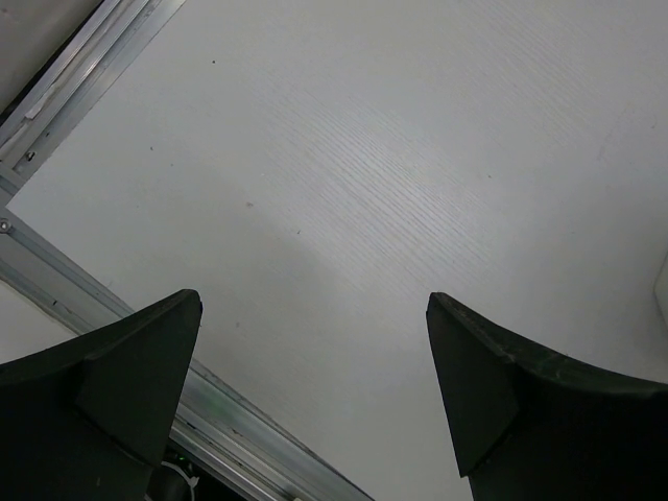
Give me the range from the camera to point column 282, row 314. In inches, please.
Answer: about 14.2 inches
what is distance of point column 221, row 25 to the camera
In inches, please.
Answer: about 13.9 inches
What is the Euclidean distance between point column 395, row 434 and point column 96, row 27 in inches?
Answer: about 18.0 inches
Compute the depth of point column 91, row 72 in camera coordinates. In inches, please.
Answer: about 14.3 inches
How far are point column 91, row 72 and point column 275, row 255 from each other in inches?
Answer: about 9.2 inches
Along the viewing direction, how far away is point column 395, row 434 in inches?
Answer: about 14.6 inches
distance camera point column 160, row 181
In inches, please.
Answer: about 13.9 inches
